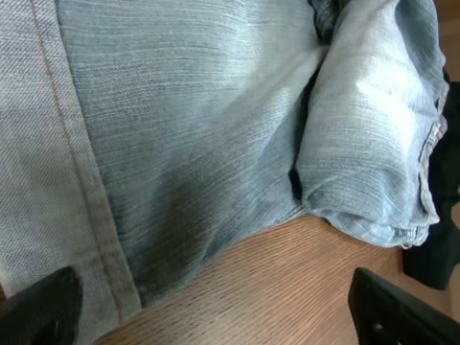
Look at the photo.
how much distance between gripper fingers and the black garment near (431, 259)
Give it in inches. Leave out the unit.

15.4

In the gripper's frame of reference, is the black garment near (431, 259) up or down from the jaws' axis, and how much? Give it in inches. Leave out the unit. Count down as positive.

7.4

